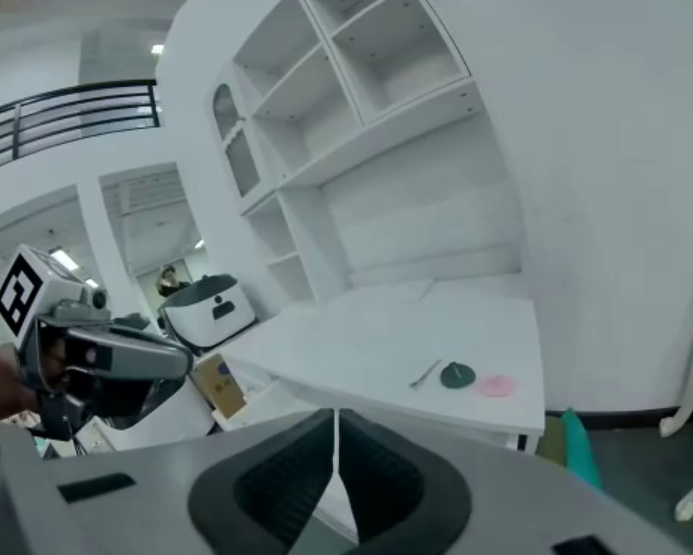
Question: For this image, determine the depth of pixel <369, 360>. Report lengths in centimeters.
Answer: Maybe 45.9 centimeters.

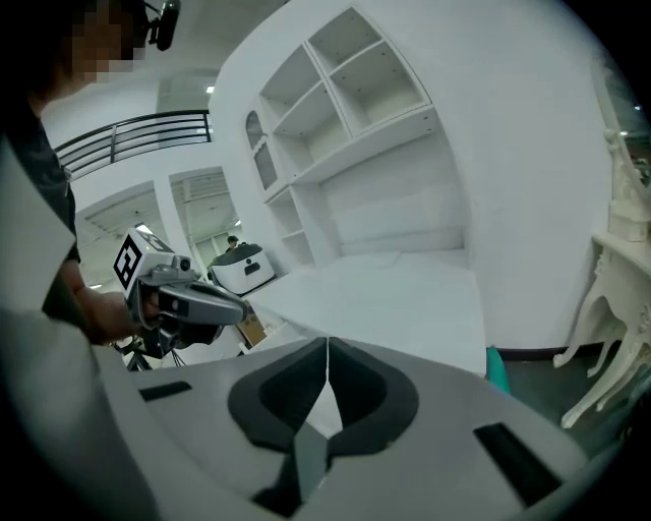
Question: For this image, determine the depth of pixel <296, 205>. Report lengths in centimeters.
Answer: Maybe 77.8 centimeters.

